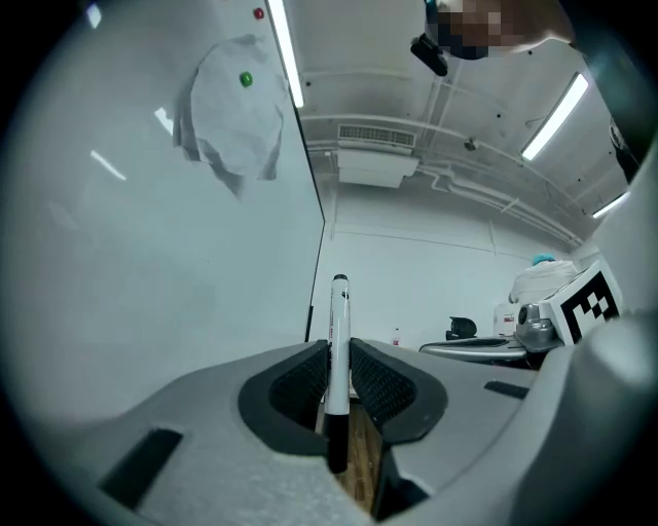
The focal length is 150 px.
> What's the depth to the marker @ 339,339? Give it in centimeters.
11.2 cm
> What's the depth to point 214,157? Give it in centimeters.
17.4 cm
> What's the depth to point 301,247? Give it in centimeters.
67.7 cm
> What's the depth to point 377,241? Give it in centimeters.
211.4 cm
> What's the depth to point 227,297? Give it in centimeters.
25.9 cm
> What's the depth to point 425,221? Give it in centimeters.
216.5 cm
